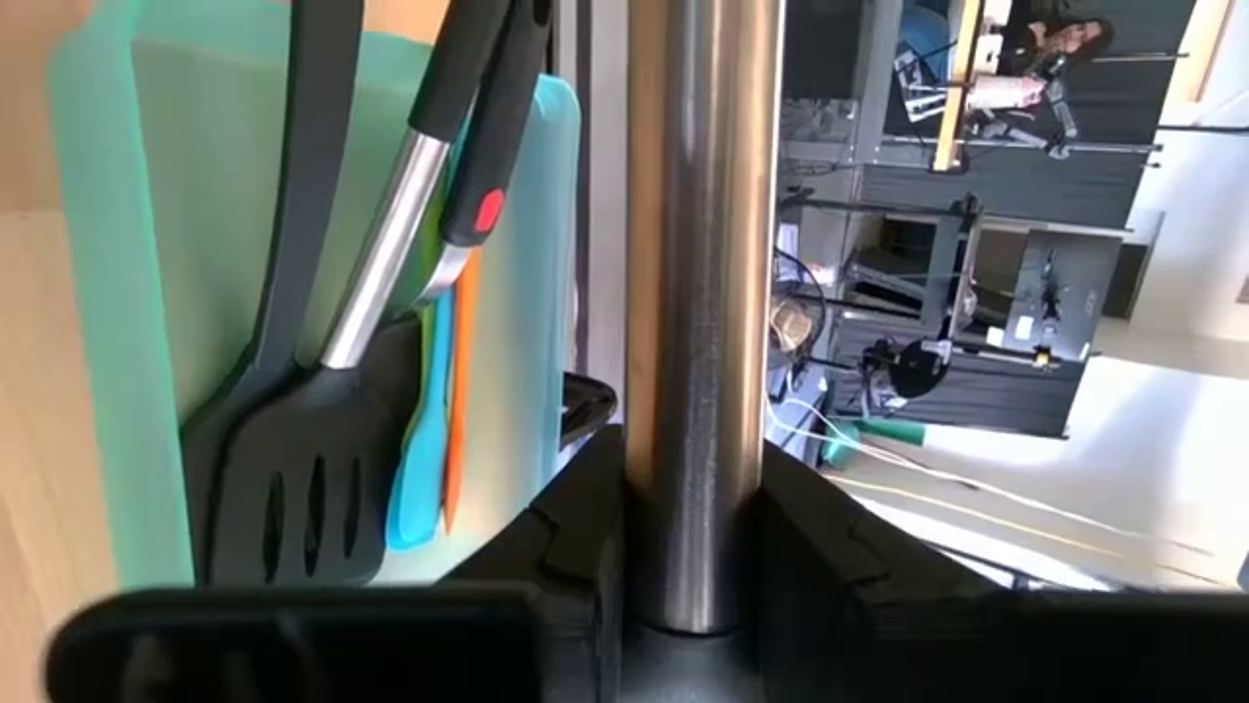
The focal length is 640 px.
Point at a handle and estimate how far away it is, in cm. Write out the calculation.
Pixel: (504, 98)
Edge pixels: (476, 115), (524, 129)
Size in the image = √((524 - 476)² + (129 - 115)²) = 50 px
Actual size ≈ 2.0 cm
Distance from the camera = focal length · actual size / size in the image = 640 · 2.0 / 50 = 25.6 cm
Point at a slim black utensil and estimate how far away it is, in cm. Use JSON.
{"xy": [315, 120], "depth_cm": 18.9}
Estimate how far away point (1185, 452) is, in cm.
350.2
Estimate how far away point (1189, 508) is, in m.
3.537
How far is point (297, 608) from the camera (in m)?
0.034
